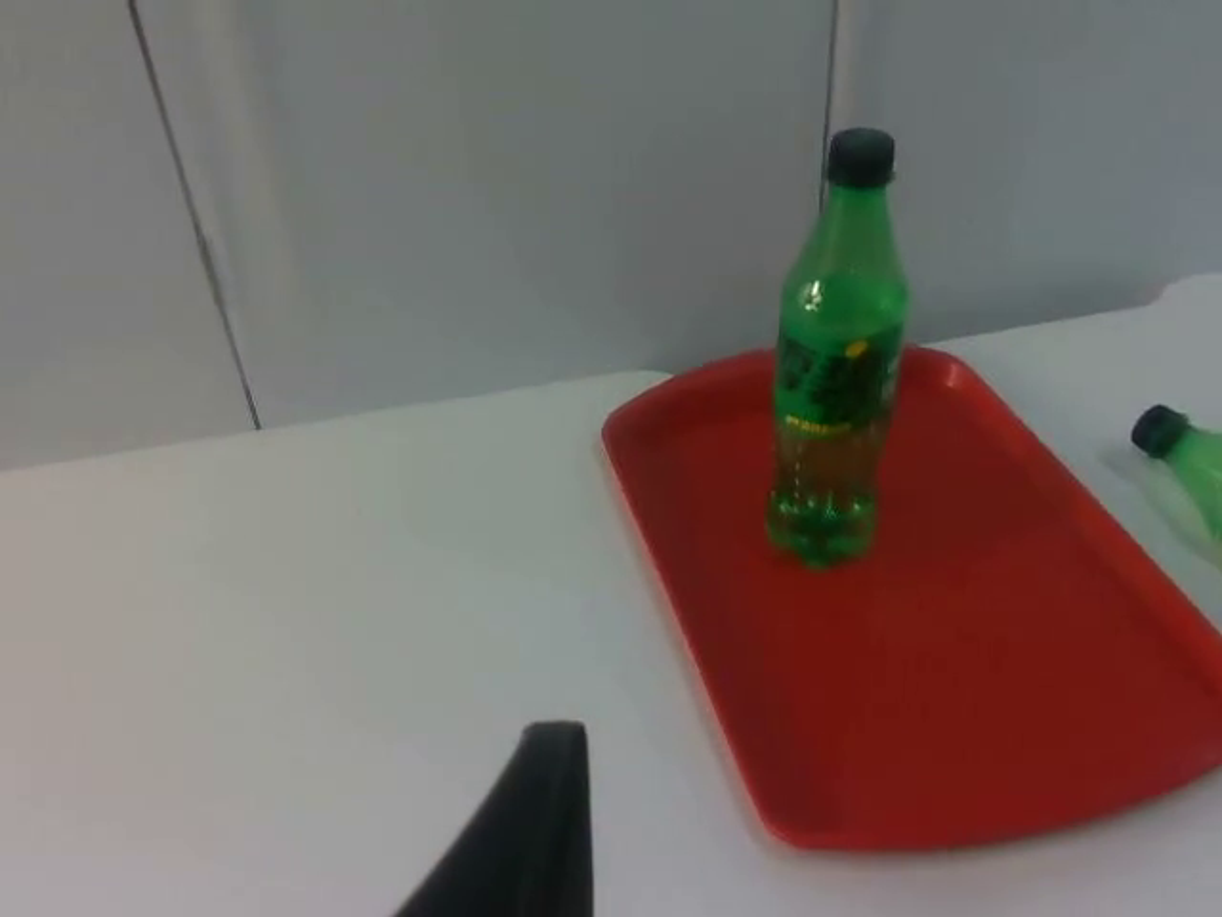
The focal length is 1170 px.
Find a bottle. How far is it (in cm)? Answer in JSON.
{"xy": [846, 287], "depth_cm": 54.6}
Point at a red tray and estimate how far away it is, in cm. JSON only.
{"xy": [1003, 677], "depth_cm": 59.0}
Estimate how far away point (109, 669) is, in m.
0.625
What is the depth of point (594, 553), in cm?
68.0
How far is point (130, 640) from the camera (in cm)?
64.1
